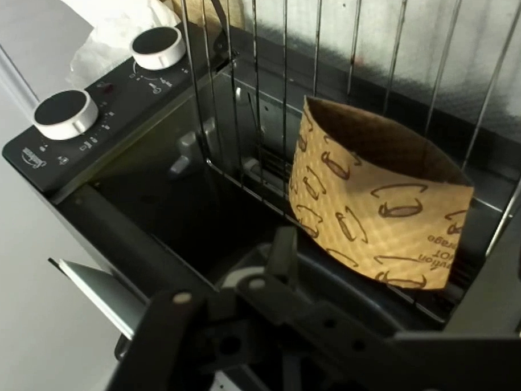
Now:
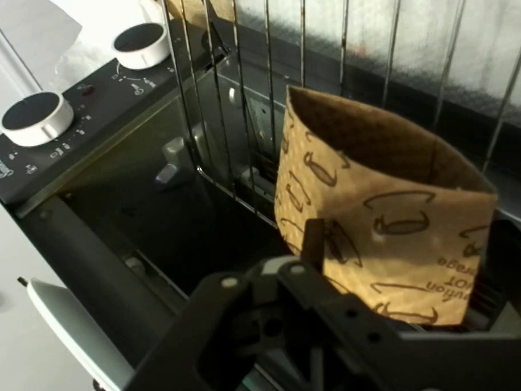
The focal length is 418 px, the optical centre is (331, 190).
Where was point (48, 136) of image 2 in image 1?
[78, 131]
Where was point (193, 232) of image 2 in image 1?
[201, 218]
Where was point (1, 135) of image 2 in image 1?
[31, 129]
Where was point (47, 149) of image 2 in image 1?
[76, 142]
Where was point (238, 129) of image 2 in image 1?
[244, 125]
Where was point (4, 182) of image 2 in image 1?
[38, 172]
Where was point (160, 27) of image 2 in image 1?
[174, 31]
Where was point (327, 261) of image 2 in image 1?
[338, 239]
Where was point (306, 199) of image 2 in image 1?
[322, 189]
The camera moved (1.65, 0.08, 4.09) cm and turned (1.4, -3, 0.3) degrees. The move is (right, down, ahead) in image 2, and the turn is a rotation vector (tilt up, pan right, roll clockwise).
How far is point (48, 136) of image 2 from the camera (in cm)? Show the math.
Same point in image 1: (78, 131)
Lens distortion: small
Corrected for the turn = (78, 131) rotated by (-1.4, 3, -0.3) degrees = (107, 144)
Parallax in x = 107 - 48 = 59 px
Pixels from centre = 107 - 331 = -224 px
Depth = (focal length * move right - pixels from centre * move ahead) / parallax = (418 * 1.65 - (-224) * 4.09) / 59 = (689.7 - (-916.16)) / 59 = 1605.86 / 59 = 27.2 cm
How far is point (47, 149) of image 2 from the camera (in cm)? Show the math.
Same point in image 1: (76, 142)
Lens distortion: small
Corrected for the turn = (76, 142) rotated by (-1.4, 3, -0.3) degrees = (105, 155)
Parallax in x = 105 - 47 = 58 px
Pixels from centre = 105 - 331 = -226 px
Depth = (focal length * move right - pixels from centre * move ahead) / parallax = (418 * 1.65 - (-226) * 4.09) / 58 = (689.7 - (-924.34)) / 58 = 1614.04 / 58 = 27.8 cm
